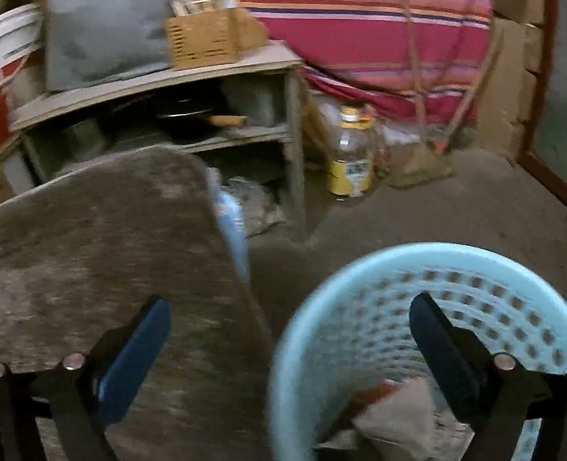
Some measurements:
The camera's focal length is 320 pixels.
Less than 10 inches from the camera: is that where point x=217, y=349 is? Return JSON.
Answer:
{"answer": true}
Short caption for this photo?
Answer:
Gripper over a table and blue basket
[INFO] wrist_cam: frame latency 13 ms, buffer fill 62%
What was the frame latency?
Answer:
13 ms
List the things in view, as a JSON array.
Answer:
["two dark gripper fingers", "dark worn tabletop", "light blue plastic basket", "wooden shelf", "dark pan", "bottle with yellow contents", "broom", "striped cloth", "wicker basket", "grey floor"]
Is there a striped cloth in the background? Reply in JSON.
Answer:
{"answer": "yes"}
The light blue plastic basket near x=345, y=284 from point x=542, y=306, distance? Answer in inches. Return JSON.
Answer:
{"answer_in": 7.2}
Which of the light blue plastic basket near x=345, y=284 and point x=376, y=154 is at the front, depth-wise? Return JSON.
Answer:
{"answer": "light blue plastic basket near x=345, y=284"}
